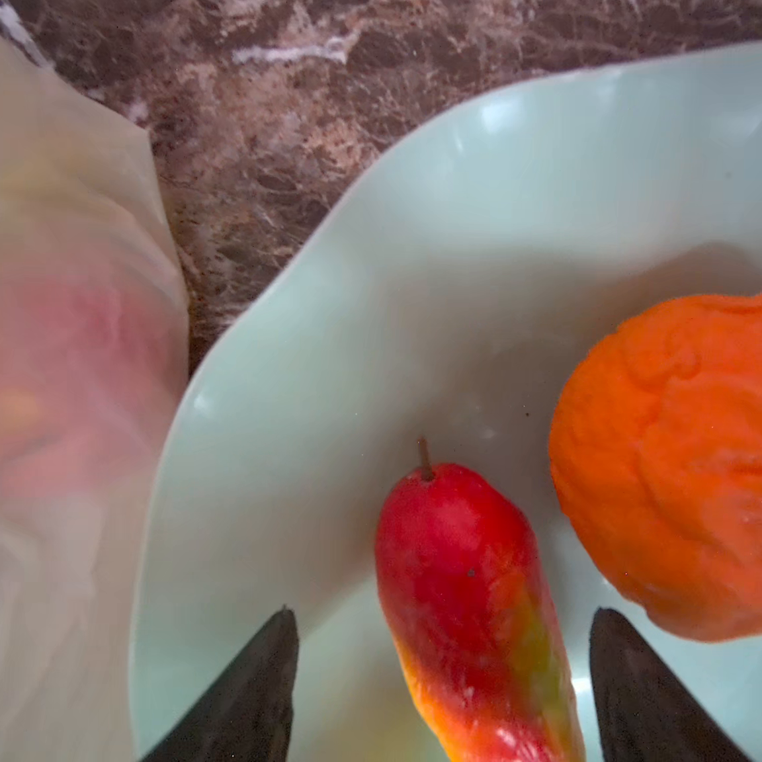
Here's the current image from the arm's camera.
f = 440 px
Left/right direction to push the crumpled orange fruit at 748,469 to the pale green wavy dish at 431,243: left.
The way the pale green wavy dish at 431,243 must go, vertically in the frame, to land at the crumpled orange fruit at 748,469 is down.
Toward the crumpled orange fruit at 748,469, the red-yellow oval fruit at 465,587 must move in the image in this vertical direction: up.
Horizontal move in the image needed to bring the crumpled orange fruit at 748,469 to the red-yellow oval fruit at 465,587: left.
